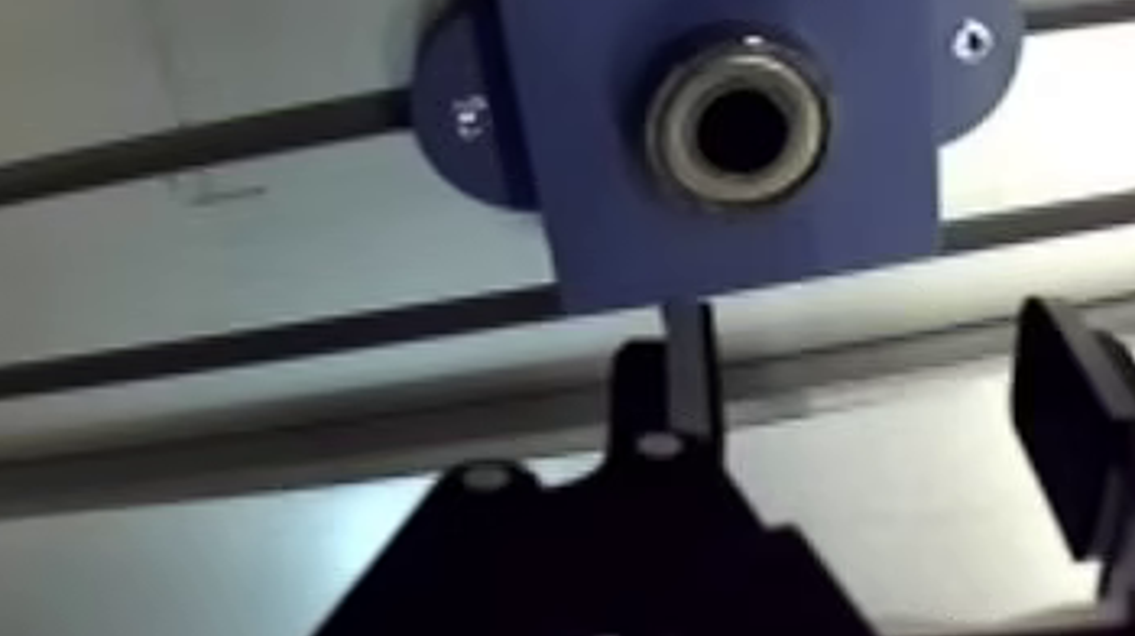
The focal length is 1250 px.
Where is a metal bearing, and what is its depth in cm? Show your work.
Location: (737, 118)
Edges: (646, 121), (828, 121)
Size in pixels = 828 - 646 = 182 px
Physical size: about 3.2 cm
Depth = focal length * physical size / size in pixels = 1250 * 3.2 / 182 = 22.0 cm
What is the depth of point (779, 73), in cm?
20.9
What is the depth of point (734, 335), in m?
0.276
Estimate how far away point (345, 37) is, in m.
0.234
